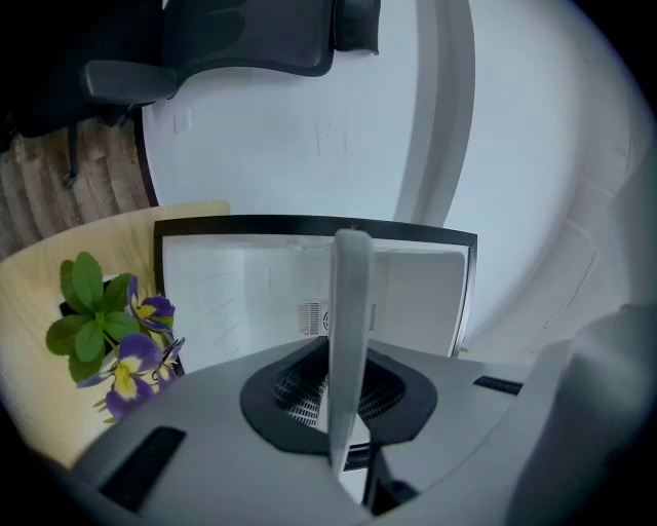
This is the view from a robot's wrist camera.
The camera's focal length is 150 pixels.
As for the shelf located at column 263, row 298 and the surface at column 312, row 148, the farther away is the surface at column 312, row 148.
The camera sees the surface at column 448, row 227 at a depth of 54 cm.
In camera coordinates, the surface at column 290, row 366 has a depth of 7 cm.
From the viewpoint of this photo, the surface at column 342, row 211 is 64 cm away.
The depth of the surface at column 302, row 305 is 37 cm.
